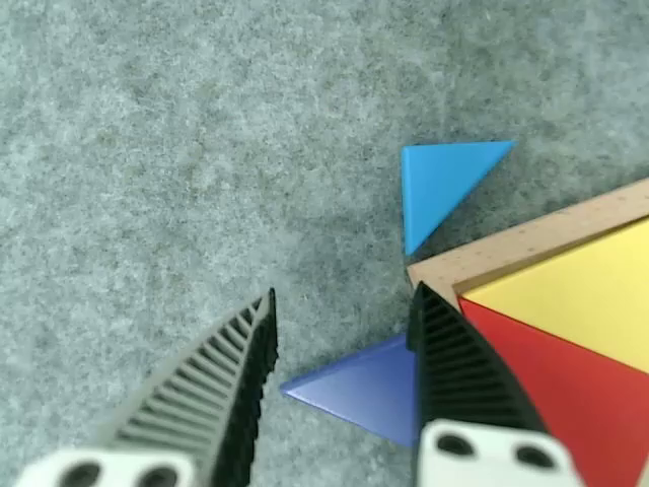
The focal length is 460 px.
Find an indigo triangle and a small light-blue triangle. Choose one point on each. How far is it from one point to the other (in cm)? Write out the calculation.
Indigo triangle: pixel (360, 391), depth ≈ 14.5 cm
Small light-blue triangle: pixel (440, 181), depth ≈ 14.3 cm
Difference across the image ≈ 7.1 cm
Depth difference = 14.5 - 14.3 = 0.2 cm
Straight-line distance = √(difference across the image² + depth difference²) = √(7.1² + 0.2²) = 7.1 cm
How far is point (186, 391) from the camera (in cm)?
9.3
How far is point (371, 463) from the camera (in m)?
0.154
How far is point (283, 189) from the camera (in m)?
0.160
